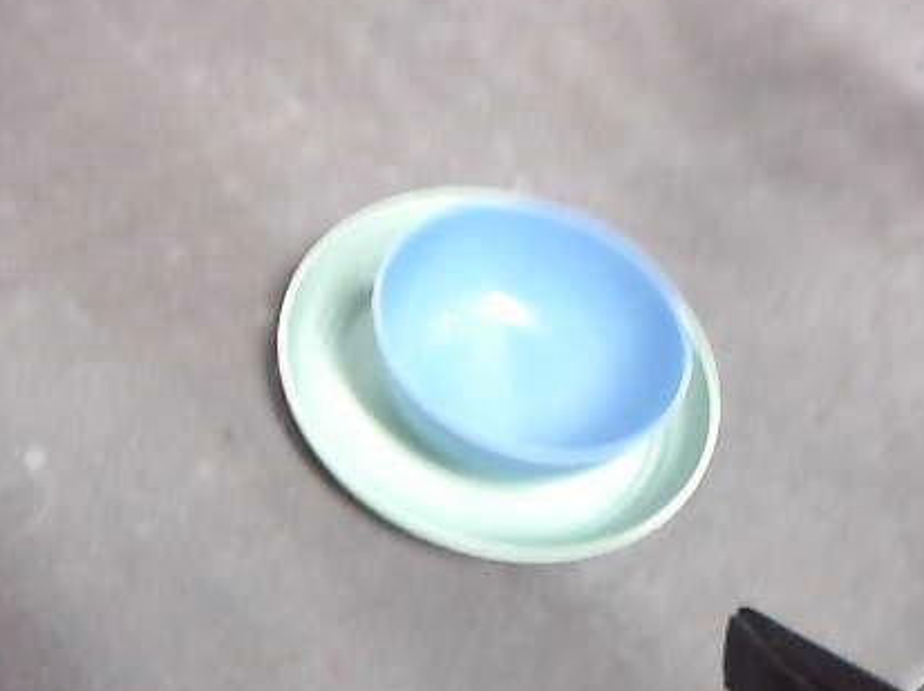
From the fingertips, the distance to the bowl located at (529, 332) comes to 382 mm.
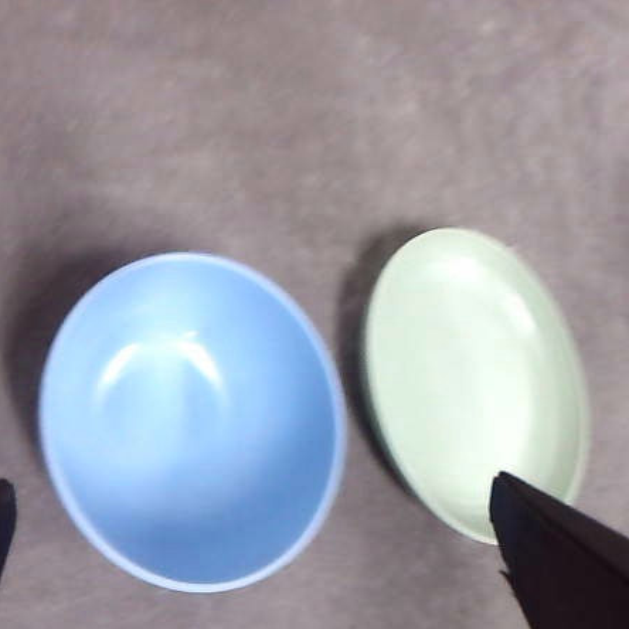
From the fingertips, the distance to the blue bowl located at (193, 420) comes to 191 mm.
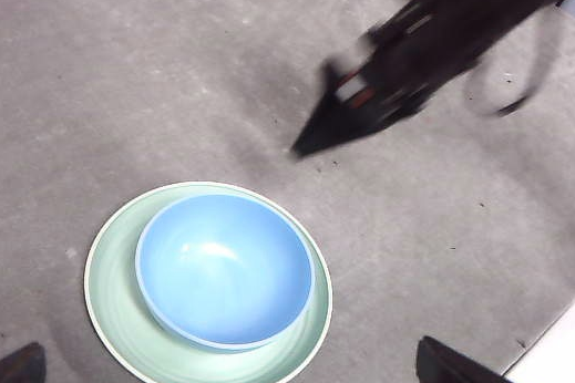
From the fingertips, the distance to the bowl located at (223, 267) comes to 310 mm.
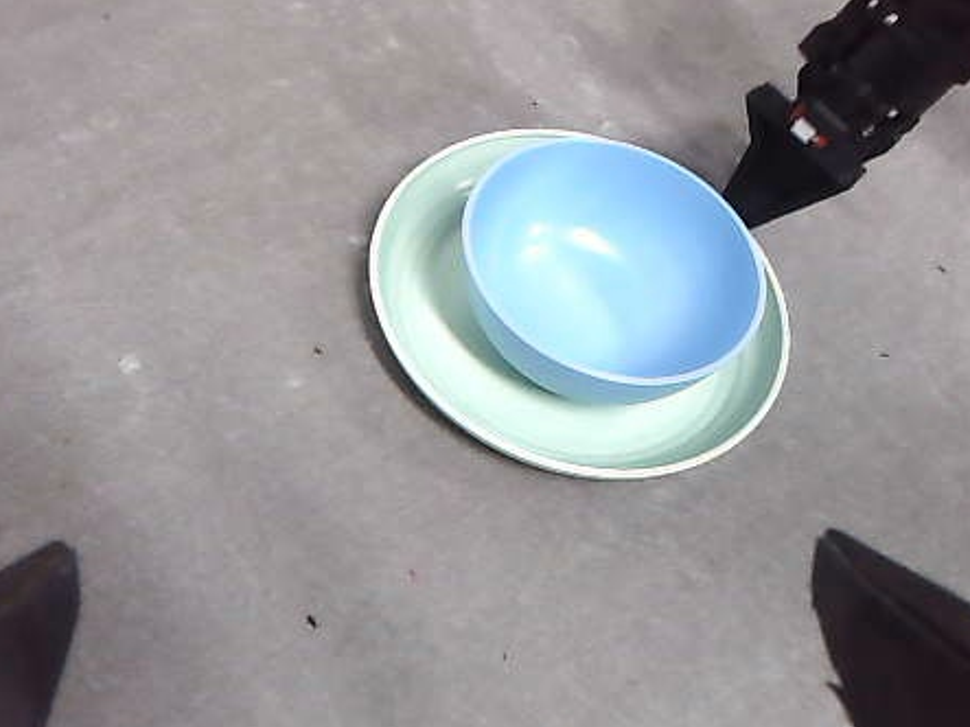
From the fingertips, the distance to the green plate located at (445, 349) comes to 324 mm.
